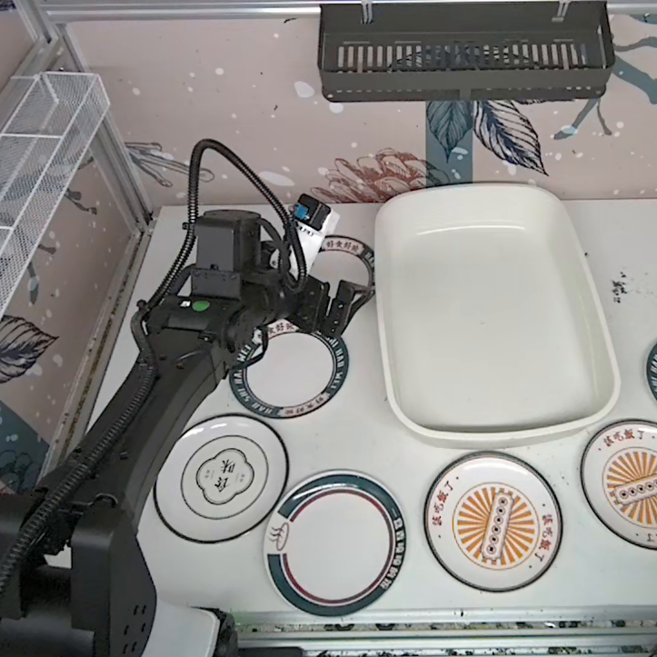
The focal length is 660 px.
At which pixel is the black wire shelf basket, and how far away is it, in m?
(370, 52), 0.956 m
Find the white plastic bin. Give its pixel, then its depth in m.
(493, 325), 1.059 m
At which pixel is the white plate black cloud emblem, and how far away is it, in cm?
(220, 478), 90.5 cm
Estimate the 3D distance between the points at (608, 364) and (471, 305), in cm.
24.5
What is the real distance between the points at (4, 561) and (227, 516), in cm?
50.1
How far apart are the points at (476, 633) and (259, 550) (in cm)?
28.9
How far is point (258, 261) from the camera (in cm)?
68.9
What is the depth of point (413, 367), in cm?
100.6
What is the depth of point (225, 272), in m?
0.644
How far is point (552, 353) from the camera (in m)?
1.023
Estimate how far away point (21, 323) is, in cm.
93.5
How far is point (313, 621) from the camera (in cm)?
81.1
